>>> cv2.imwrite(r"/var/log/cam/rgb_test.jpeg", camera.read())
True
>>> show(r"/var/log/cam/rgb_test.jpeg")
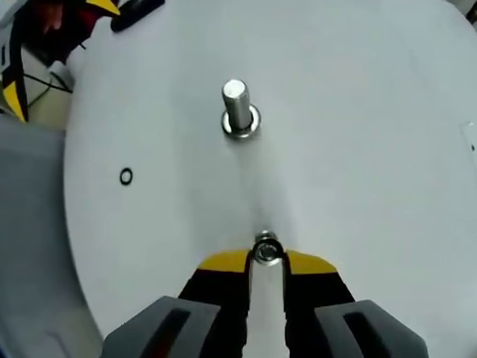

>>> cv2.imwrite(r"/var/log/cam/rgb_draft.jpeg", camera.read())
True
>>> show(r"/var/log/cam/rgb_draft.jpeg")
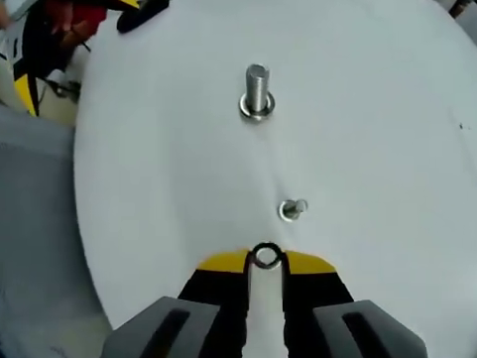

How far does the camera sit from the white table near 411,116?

0.20 m, roughly.

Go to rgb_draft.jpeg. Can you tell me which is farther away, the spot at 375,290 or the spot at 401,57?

The spot at 401,57 is farther.

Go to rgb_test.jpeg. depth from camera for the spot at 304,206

Looks like 0.18 m.

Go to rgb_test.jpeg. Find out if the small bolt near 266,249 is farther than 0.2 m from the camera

no

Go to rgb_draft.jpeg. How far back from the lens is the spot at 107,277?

About 0.19 m from the camera.

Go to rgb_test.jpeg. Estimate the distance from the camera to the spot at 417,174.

The spot at 417,174 sits about 0.17 m away.

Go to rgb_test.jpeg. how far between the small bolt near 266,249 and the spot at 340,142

~0.13 m

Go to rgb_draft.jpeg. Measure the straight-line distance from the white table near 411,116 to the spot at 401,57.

My estimate is 0.13 m.

